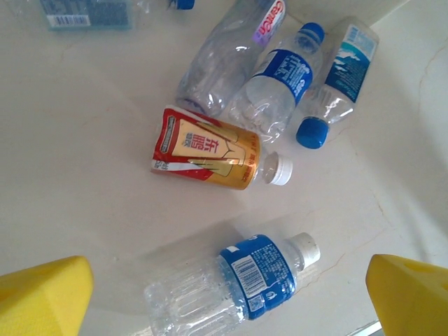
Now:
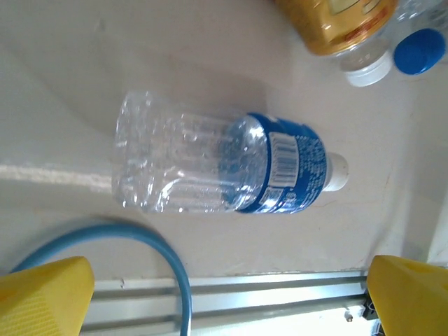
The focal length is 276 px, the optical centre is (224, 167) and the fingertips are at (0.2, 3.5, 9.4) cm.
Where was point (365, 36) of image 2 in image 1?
[254, 165]
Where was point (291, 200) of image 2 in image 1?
[273, 296]
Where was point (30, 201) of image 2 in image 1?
out of view
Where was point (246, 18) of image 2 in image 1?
[189, 196]
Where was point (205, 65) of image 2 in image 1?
[183, 237]
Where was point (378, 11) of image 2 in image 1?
[249, 153]
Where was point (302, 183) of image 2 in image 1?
[271, 281]
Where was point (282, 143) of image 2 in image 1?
[242, 265]
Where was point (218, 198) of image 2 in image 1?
[224, 322]
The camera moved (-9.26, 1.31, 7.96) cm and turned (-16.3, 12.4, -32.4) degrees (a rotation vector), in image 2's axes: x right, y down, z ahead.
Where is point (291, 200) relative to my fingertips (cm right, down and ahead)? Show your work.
Match in image 1: (273, 296)
Lens distortion: small
With the camera's turn undone = (273, 296) rotated by (16.3, -12.4, 32.4) degrees = (164, 203)
Disparity in x = 164 - 291 = -127 px
Pixels from centre = 164 - 224 = -60 px
Depth = (focal length * move right - pixels from centre * move ahead) / disparity = (276 * (-9.26) - (-60) * 7.96) / (-127) = (-2555.76 - (-477.6)) / (-127) = -2078.16 / (-127) = 16.4 cm
Right of the camera = (x - centre x) * depth / focal length = (291 - 224) * 16.4 / 276 = 4.0 cm
Down from the camera = (y - centre y) * depth / focal length = (200 - 167) * 16.4 / 276 = 2.0 cm
From the fingertips = (right, down, depth) - fingertips = (4.0, 2.0, 16.4) - (0.2, 3.5, 9.4) = (3.8, -1.5, 7.0) cm
Between the fingers? no
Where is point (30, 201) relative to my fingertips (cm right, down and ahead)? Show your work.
Match in image 1: out of view, so can't triangulate
Depth ~ 15.9 cm
Right of the camera = (x - centre x) * depth / focal length = (30 - 224) * 15.9 / 276 = -11.2 cm
Down from the camera = (y - centre y) * depth / focal length = (201 - 167) * 15.9 / 276 = 2.0 cm
From the fingertips = (right, down, depth) - fingertips = (-11.2, 2.0, 15.9) - (0.2, 3.5, 9.4) = (-11.4, -1.5, 6.5) cm
Between the fingers? no
